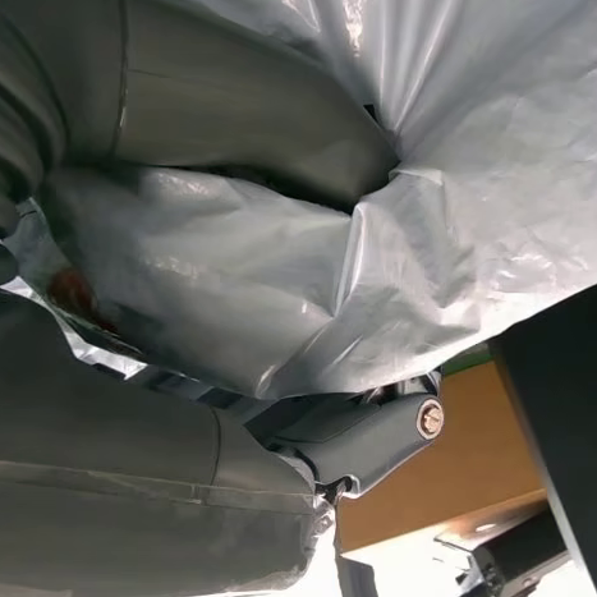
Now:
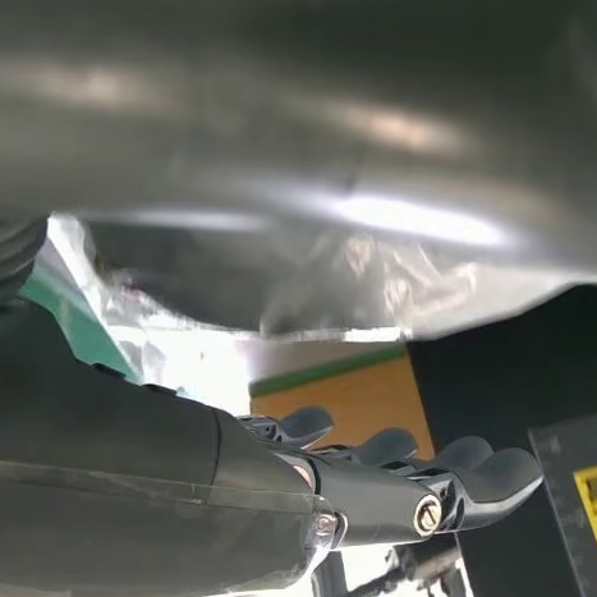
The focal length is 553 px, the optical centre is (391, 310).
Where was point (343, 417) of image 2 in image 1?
hidden
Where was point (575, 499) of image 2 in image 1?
out of view
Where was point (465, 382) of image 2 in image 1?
[563, 382]
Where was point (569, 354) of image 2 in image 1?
out of view
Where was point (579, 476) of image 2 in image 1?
out of view
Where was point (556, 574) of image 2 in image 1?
out of view
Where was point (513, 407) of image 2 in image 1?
out of view
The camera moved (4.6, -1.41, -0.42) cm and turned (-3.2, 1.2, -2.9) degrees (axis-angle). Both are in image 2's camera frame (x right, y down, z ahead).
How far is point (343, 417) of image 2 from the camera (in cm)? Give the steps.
In image 1: hidden, so can't triangulate
Depth ≈ 44.8 cm
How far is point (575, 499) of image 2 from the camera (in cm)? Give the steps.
In image 1: out of view, so can't triangulate
Depth ≈ 28.2 cm
